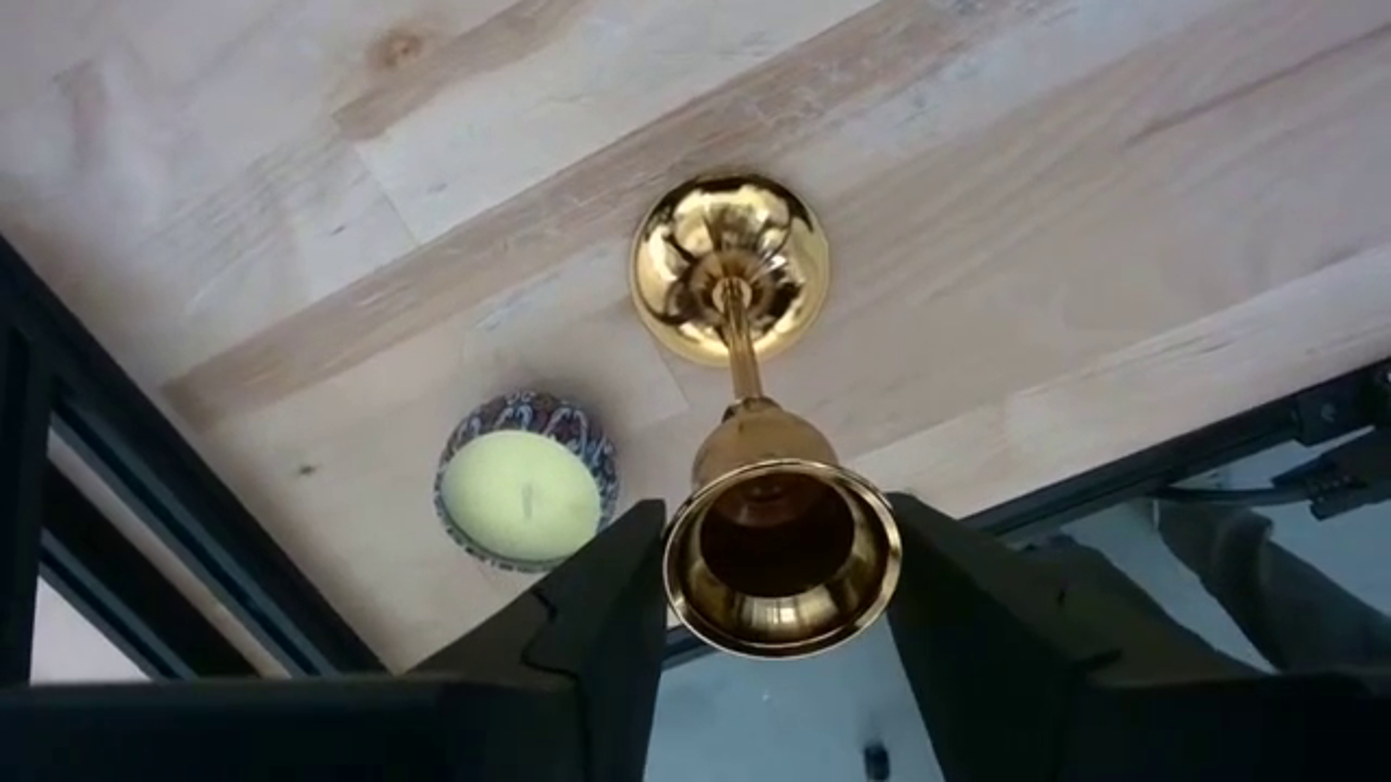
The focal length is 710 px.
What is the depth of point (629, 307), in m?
0.246
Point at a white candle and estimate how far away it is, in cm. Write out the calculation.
Location: (518, 489)
Edges: (442, 496), (598, 496)
Size in pixels = 598 − 442 = 156 px
Physical size ≈ 5.5 cm
Depth = focal length × physical size ÷ size in pixels = 710 × 5.5 ÷ 156 = 25.0 cm
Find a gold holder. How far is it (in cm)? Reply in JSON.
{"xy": [785, 550], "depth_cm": 10.1}
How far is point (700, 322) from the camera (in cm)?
22.9
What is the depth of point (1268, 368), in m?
0.246
